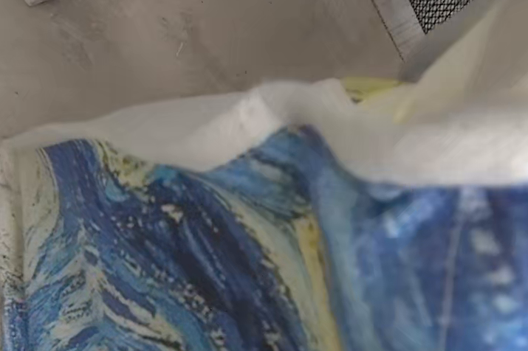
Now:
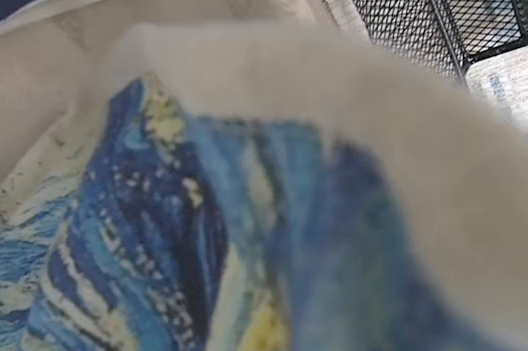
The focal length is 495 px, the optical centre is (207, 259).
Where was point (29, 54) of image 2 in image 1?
out of view
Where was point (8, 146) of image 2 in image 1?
[133, 52]
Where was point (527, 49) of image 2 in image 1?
out of view
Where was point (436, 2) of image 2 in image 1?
out of view
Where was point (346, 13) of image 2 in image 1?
out of view
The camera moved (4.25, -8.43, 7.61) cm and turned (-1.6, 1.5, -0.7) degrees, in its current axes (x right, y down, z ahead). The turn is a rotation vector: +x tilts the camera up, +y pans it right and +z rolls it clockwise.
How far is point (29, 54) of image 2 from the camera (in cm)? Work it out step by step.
In image 1: out of view, so can't triangulate
Depth ≈ 25.4 cm
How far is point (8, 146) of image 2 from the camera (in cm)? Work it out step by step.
In image 1: (133, 52)
Lens distortion: small, but non-square pixels can throw off triangulation
Depth ≈ 24.4 cm
